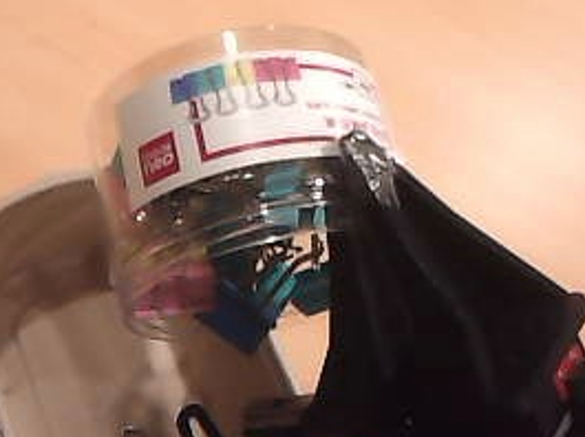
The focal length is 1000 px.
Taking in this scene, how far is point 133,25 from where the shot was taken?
1.660ft

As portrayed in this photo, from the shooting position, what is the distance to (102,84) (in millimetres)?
481

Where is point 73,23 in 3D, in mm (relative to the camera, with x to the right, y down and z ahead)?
(-109, -97, 490)

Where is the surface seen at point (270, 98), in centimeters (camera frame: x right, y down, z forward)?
(-0.6, -3.5, 28.7)

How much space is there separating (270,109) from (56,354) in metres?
0.171

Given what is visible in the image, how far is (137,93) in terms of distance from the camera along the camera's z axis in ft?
0.975

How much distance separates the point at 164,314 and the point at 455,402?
0.094 m

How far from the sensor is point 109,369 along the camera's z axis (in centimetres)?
41.2

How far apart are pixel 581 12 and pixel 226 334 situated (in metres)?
0.452

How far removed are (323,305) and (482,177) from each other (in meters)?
0.252

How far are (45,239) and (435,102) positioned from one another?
0.865 ft

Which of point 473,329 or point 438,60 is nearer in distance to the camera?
point 473,329

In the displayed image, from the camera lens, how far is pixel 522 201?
1.873ft

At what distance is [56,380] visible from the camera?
0.401 meters

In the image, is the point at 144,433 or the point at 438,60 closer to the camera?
the point at 144,433

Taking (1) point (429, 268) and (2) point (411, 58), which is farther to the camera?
(2) point (411, 58)

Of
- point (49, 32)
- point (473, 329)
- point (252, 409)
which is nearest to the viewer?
point (473, 329)

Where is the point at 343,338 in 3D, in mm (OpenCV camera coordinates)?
(15, 34, 296)

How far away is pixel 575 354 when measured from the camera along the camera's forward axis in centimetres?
28.6

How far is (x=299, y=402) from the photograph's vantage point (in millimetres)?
350

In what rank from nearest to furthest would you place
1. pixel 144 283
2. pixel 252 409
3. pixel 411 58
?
1. pixel 144 283
2. pixel 252 409
3. pixel 411 58

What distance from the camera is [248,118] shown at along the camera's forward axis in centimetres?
28.4

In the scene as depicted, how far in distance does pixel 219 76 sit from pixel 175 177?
0.033 meters
